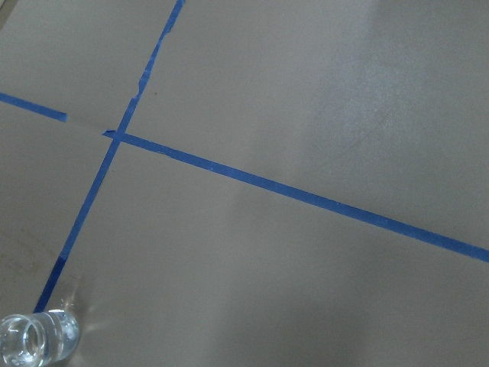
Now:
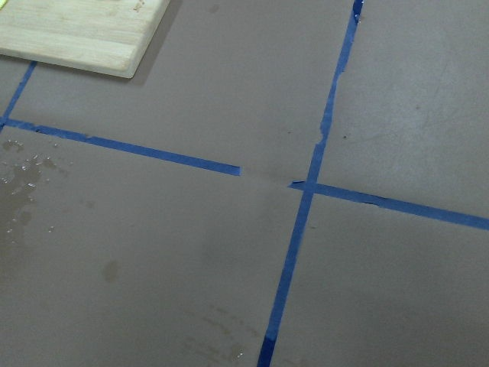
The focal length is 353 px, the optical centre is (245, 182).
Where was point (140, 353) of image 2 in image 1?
out of view
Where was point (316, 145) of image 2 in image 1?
[132, 99]
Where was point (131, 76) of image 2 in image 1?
out of view
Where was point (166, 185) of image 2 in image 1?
[4, 125]
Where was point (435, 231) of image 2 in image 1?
[206, 180]
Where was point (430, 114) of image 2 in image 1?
[229, 79]
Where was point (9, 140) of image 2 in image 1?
out of view
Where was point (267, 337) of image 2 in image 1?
[60, 257]
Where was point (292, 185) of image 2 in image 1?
[105, 133]
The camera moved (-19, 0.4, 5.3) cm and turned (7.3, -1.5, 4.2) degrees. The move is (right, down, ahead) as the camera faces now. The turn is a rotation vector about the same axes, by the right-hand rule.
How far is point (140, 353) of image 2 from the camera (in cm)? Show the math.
Match in image 1: out of view, so can't triangulate
Estimated depth ≈ 31.6 cm
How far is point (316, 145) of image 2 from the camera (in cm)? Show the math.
Match in image 1: (132, 99)
Lens distortion: small
With the camera's turn undone = (132, 99) rotated by (-7.3, 1.5, -4.2) degrees = (140, 154)
Parallax in x = 140 - 316 = -176 px
Pixels from centre = 140 - 245 = -105 px
Depth = (focal length · move right - pixels from centre · move ahead) / parallax = (353 · (-19) - (-105) · 5.3) / (-176) = (-6707 - (-556.5)) / (-176) = -6150.5 / (-176) = 34.9 cm
